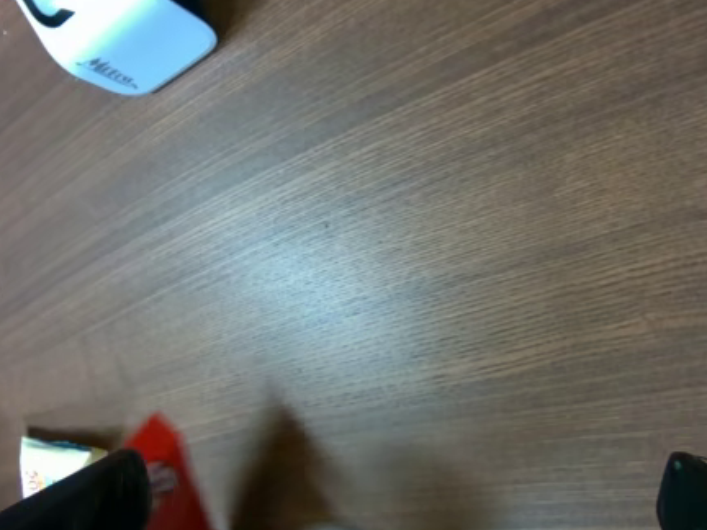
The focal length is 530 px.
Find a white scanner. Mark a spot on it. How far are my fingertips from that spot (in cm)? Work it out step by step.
Where the fingertips would meet: at (403, 477), depth ≈ 9.5 cm
White scanner: at (126, 36), depth ≈ 29.7 cm
Ahead = object depth − fingertip depth = 29.7 − 9.5 = 20.2 cm
Right of the fingertips ≈ -15.6 cm
Down from the fingertips ≈ -17.3 cm
Distance = √(ahead² + right² + down²) = √(20.2² + (-15.6)² + (-17.3)²) = 30.8 cm
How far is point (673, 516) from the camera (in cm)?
9.0
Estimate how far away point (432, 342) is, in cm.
29.1
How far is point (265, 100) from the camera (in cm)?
31.9
